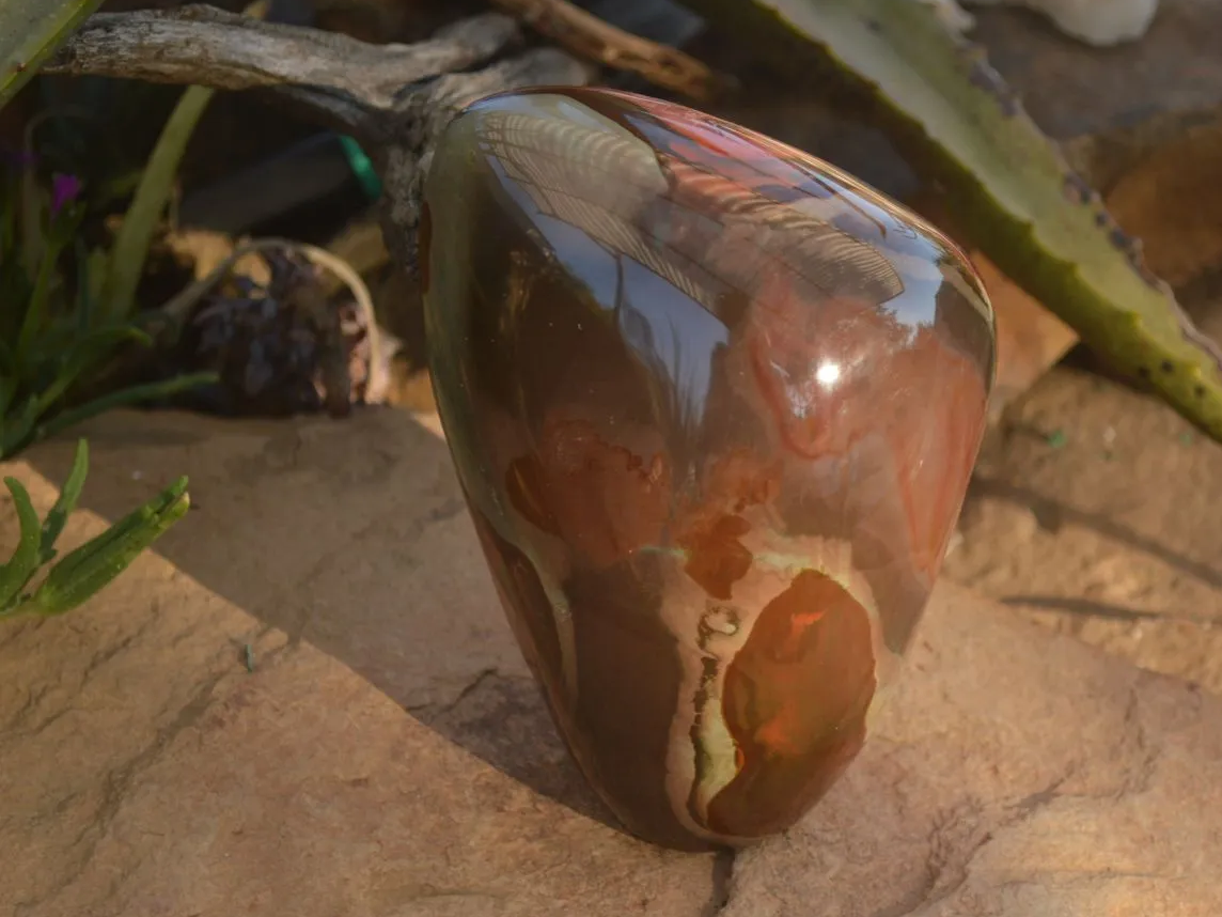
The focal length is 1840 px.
The driftwood stick at (326, 81) appears at a camera distance of 37 cm.
The offset in depth of point (1147, 780) relative to point (701, 730) is 6 cm.
Between point (464, 788) and point (73, 128), the one that comes first in depth is point (464, 788).
The distance of point (1147, 780) from the driftwood stick at (326, 81) is about 21 cm.
